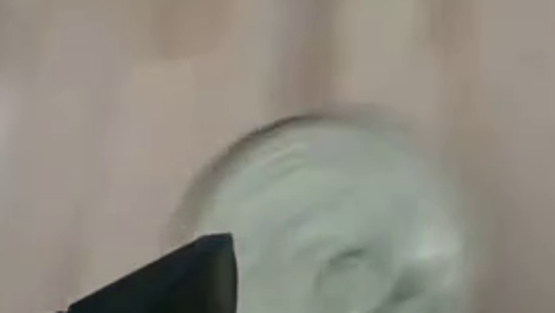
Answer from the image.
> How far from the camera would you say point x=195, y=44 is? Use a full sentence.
Point x=195, y=44 lies at roughly 261 millimetres from the camera.
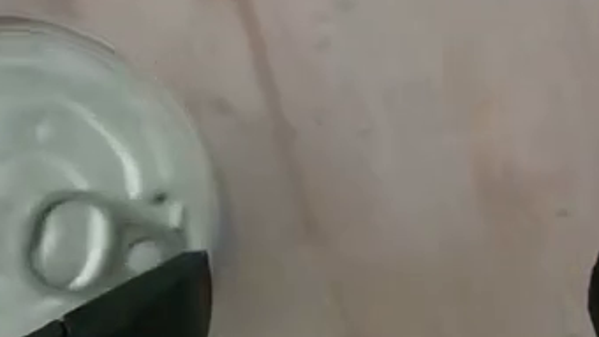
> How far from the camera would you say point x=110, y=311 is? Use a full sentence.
Point x=110, y=311 lies at roughly 79 millimetres from the camera.
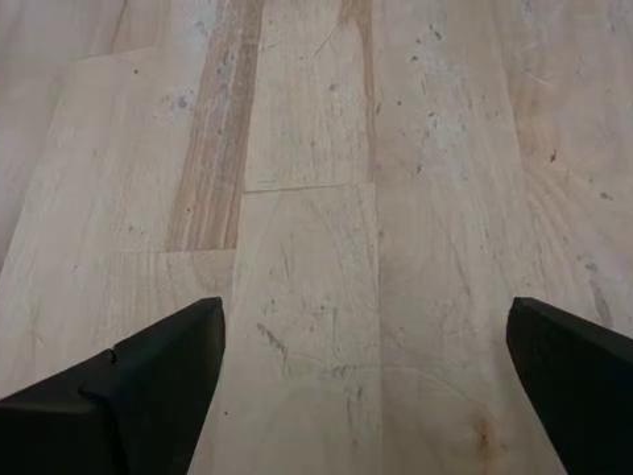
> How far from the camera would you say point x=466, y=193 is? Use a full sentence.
Point x=466, y=193 lies at roughly 132 millimetres from the camera.
